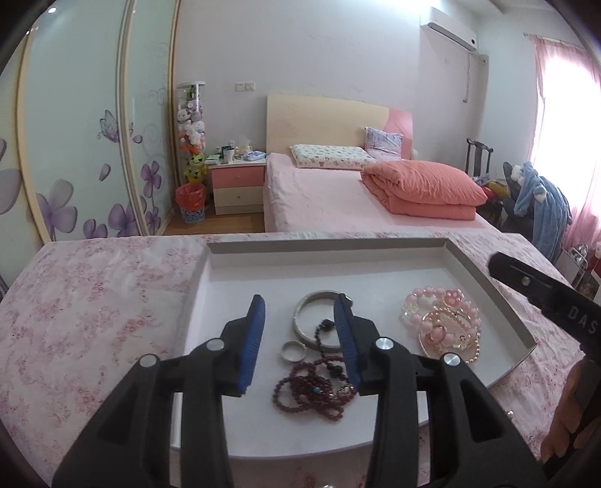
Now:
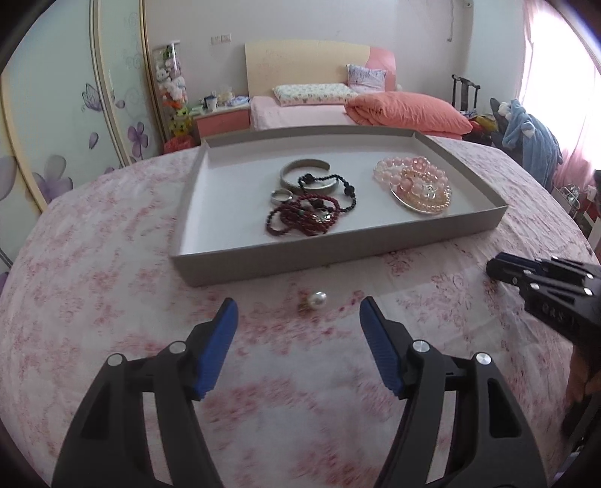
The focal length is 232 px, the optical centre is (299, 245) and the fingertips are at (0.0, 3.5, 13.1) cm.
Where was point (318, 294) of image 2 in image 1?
[325, 487]
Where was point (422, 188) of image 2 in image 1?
[453, 338]
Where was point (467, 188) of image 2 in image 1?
[497, 319]
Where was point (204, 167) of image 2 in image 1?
[204, 281]
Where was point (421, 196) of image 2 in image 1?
[450, 348]
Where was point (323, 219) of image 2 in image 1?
[341, 394]
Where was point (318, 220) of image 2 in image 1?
[334, 398]
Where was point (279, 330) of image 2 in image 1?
out of view
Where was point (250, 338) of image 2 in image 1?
out of view
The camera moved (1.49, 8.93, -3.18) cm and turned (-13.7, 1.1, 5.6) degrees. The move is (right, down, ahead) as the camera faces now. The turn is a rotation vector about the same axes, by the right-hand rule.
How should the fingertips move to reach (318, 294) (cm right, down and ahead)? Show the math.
In image 1: (325, 487)
Lens distortion: too large to triangulate
Depth by eye: about 14.1 cm
Right of the camera = (x - centre x) * depth / focal length = (318 - 299) * 14.1 / 232 = 1.2 cm
Down from the camera = (y - centre y) * depth / focal length = (294 - 245) * 14.1 / 232 = 3.0 cm
Offset = (right, down, depth) - fingertips = (1.2, 3.0, 14.1) - (0.0, 3.5, 13.1) = (1.2, -0.5, 1.0) cm
Would the fingertips close on that exact spot? maybe
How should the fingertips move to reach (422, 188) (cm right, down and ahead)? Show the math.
In image 1: (453, 338)
Lens distortion: too large to triangulate
Depth by eye: about 21.4 cm
Right of the camera: about 12.9 cm
Down from the camera: about -6.0 cm
Offset = (right, down, depth) - fingertips = (12.9, -6.0, 21.4) - (0.0, 3.5, 13.1) = (12.9, -9.5, 8.3) cm
Would the fingertips close on that exact spot? no
